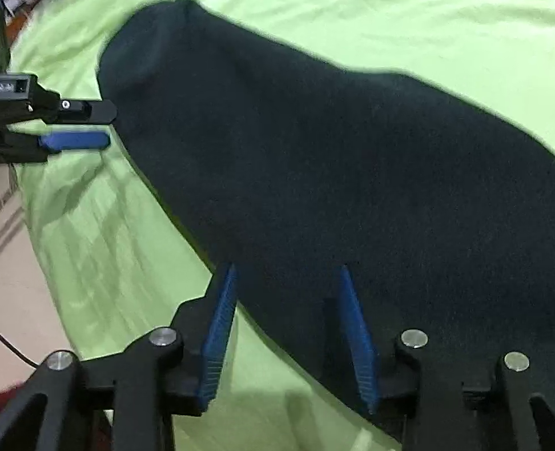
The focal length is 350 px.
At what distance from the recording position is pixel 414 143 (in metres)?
0.166

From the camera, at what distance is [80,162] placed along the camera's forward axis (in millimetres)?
285

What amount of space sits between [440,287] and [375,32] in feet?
0.665

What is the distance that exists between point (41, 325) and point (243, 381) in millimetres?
1576

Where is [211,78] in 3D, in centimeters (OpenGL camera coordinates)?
(-4.8, 10.5, -23.4)

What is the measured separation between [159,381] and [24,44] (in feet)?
2.041

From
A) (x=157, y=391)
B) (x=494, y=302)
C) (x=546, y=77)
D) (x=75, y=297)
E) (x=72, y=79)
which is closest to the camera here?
(x=157, y=391)

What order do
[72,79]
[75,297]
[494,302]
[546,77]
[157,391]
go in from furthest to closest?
[72,79], [75,297], [546,77], [494,302], [157,391]

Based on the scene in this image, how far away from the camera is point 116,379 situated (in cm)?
7.0

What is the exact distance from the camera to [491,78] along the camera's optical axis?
0.616 feet

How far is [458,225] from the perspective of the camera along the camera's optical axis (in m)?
0.149

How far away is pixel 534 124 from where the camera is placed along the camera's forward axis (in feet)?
0.544

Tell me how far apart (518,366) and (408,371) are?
0.095ft

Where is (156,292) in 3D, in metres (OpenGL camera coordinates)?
(-0.074, -0.043, -0.206)

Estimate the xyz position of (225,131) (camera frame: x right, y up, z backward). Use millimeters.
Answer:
(-33, 59, -215)

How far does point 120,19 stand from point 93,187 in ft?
0.970

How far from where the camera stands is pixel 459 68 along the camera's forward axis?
200 millimetres

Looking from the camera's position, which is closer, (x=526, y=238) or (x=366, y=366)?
(x=366, y=366)

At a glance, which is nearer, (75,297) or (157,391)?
(157,391)

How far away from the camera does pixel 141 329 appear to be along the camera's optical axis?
200mm

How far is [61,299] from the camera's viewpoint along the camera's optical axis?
231 millimetres

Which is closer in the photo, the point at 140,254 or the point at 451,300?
the point at 451,300

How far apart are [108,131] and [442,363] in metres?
0.303
